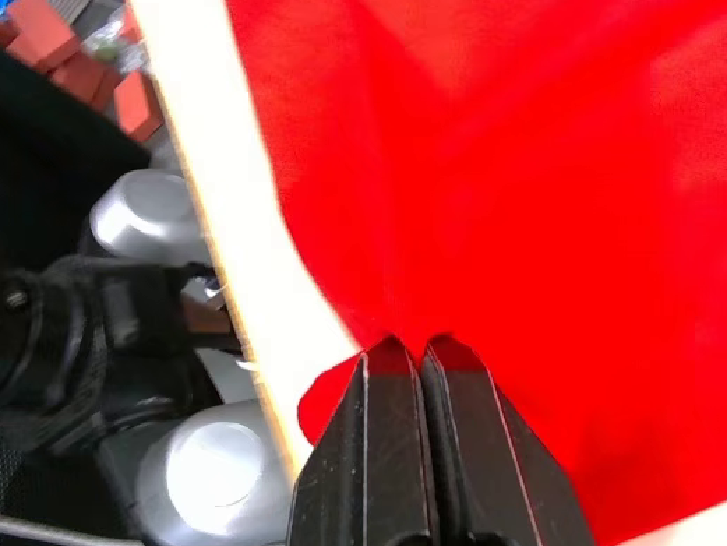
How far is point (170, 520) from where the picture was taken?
0.295 metres

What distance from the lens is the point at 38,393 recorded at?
0.825 feet

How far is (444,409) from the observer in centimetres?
7.0

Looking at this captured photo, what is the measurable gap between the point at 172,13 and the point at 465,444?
0.296 meters

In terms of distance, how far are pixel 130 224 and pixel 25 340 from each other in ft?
0.753

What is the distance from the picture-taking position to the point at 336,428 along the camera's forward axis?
6.8 cm

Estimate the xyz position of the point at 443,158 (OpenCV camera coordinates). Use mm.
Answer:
(20, -29, 140)

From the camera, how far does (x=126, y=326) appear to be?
0.948 feet

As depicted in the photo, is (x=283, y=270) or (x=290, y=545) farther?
(x=283, y=270)

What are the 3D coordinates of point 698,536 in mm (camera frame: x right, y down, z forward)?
(60, 47, 93)

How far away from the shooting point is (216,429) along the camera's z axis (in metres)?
0.319

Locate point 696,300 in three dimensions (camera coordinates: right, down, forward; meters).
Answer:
(0.066, 0.006, 0.105)

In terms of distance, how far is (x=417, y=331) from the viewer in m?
0.100

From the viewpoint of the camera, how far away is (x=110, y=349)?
0.281m

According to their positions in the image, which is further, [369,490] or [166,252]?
[166,252]

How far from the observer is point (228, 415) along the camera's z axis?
0.329 meters

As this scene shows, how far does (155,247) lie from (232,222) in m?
0.276

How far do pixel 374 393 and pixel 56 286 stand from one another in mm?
249

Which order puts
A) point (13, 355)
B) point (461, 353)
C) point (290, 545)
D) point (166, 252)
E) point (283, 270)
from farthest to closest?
point (166, 252) > point (13, 355) > point (283, 270) > point (461, 353) > point (290, 545)

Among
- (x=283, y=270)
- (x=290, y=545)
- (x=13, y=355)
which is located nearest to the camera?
(x=290, y=545)

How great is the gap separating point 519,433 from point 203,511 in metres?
0.284
